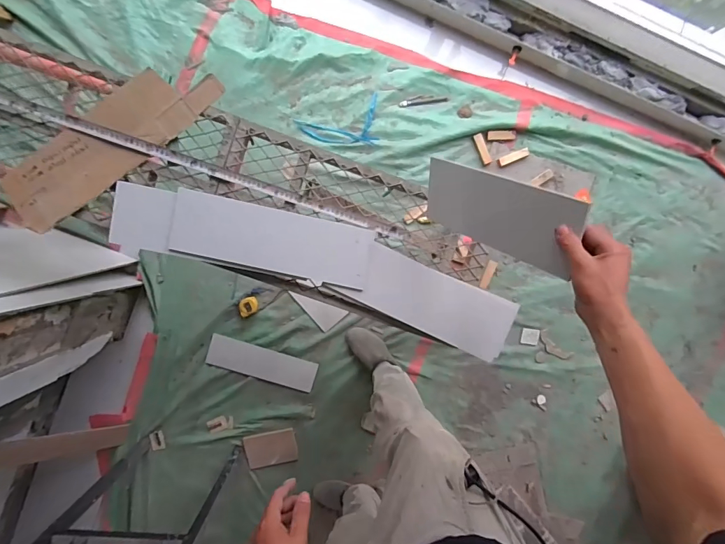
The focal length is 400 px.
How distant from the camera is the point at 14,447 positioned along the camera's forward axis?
1.280 metres

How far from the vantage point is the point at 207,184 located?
32.83 inches

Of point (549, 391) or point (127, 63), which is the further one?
point (549, 391)

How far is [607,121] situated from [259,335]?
1491mm

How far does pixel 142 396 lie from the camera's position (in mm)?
1484

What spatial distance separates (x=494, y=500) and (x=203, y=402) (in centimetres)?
116.5

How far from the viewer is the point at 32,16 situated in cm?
140.2

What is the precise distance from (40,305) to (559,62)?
67.87 inches

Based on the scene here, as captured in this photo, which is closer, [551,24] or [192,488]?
[551,24]

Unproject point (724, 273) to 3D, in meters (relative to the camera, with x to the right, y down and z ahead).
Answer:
(1.386, 0.006, 1.538)

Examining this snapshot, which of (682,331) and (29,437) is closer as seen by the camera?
(29,437)

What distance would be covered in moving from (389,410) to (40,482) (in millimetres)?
1518

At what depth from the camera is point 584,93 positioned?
4.752ft

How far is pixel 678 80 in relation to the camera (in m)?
1.398

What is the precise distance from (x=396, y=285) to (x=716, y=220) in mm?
1438

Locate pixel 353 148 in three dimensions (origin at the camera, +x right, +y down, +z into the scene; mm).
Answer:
(-33, -431, 1425)

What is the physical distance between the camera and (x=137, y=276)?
1.414 m

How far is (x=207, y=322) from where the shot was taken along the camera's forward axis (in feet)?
4.887

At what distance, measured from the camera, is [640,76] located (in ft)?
4.589

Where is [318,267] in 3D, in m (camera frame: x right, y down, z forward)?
(-0.093, -0.008, 0.848)

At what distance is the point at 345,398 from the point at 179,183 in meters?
0.978
